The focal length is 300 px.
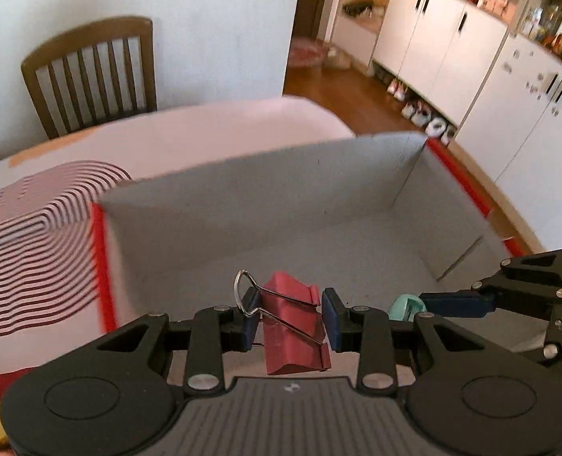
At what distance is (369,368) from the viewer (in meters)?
0.065

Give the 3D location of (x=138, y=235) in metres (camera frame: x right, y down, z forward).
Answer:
(-0.103, 0.006, 0.199)

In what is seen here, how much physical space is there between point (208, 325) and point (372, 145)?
0.660 feet

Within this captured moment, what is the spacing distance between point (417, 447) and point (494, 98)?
1939mm

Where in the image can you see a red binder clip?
[294,332]

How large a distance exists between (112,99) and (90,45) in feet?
0.782

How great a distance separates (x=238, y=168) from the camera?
0.655ft

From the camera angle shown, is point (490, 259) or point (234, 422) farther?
point (490, 259)

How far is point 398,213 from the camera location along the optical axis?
0.325 m

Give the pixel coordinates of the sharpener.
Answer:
(405,306)

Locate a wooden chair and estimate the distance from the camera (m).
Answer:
(92,74), 0.759 m

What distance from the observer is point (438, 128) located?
5.840 feet

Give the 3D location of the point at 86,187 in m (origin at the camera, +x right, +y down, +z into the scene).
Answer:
(-0.221, -0.045, 0.285)

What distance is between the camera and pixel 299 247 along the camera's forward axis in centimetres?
28.6

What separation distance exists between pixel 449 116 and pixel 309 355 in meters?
2.064

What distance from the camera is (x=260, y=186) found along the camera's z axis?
8.73 inches

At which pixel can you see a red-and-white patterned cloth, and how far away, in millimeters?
[36, 229], 245 millimeters

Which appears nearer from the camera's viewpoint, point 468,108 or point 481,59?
point 481,59

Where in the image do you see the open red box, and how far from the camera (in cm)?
[254, 205], 23.5 cm

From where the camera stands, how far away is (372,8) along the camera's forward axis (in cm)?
209.2

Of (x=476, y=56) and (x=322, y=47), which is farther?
(x=322, y=47)

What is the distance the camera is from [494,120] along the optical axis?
1.357 meters
